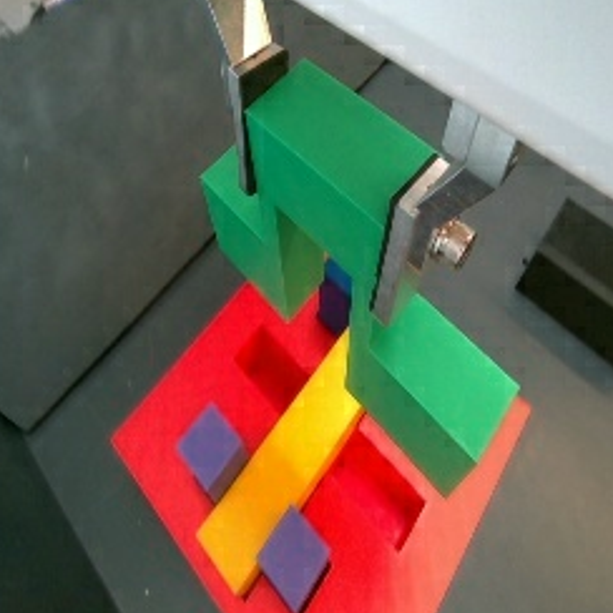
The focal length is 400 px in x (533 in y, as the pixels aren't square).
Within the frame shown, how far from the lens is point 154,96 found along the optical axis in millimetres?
385

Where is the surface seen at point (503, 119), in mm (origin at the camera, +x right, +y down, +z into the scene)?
(32, -23, 65)

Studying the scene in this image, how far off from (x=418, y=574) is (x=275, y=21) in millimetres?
442

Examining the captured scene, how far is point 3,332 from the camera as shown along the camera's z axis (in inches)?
12.93

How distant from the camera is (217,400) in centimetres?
30.5

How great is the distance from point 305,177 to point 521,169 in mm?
438

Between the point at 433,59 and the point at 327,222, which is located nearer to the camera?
the point at 433,59

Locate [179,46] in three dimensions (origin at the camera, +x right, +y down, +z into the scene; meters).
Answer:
(-0.129, -0.198, 0.395)

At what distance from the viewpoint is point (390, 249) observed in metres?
0.122

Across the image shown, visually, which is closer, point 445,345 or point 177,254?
point 445,345

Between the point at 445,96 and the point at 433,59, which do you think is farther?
the point at 445,96

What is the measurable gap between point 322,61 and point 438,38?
47.4 centimetres

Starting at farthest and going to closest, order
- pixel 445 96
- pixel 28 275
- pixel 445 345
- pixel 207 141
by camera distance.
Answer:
pixel 445 96 > pixel 207 141 > pixel 28 275 > pixel 445 345

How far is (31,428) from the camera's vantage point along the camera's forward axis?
0.349 meters

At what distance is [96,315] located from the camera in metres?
0.369

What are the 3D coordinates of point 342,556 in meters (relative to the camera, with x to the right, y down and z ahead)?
(0.024, 0.126, 0.263)

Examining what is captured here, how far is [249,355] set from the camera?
1.129ft

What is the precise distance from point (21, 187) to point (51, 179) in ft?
0.077

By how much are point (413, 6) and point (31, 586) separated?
0.317 meters

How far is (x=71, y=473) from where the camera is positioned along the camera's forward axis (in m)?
0.335

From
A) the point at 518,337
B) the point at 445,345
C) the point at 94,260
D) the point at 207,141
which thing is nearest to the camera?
the point at 445,345

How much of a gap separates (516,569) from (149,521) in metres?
0.295

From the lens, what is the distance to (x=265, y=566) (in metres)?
0.211
